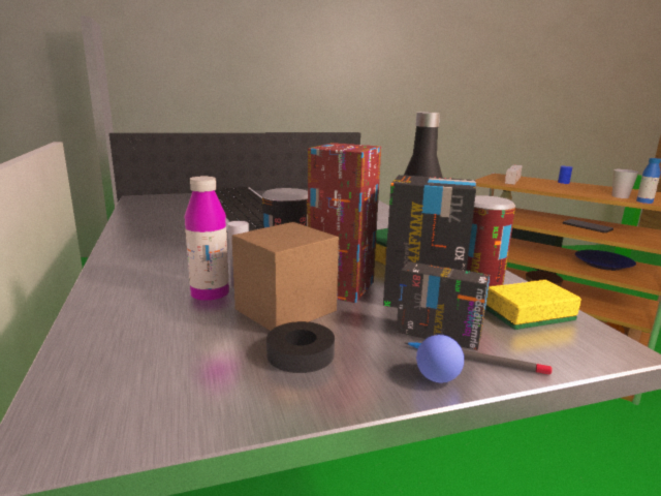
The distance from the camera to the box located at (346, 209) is 0.556 metres.
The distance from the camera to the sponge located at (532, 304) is 0.527 metres.
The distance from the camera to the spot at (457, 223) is 0.527 metres.
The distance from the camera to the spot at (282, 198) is 0.661 metres.
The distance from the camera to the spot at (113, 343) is 0.483 metres.
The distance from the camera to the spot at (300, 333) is 0.482 metres.
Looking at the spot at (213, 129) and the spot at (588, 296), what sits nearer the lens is the spot at (588, 296).
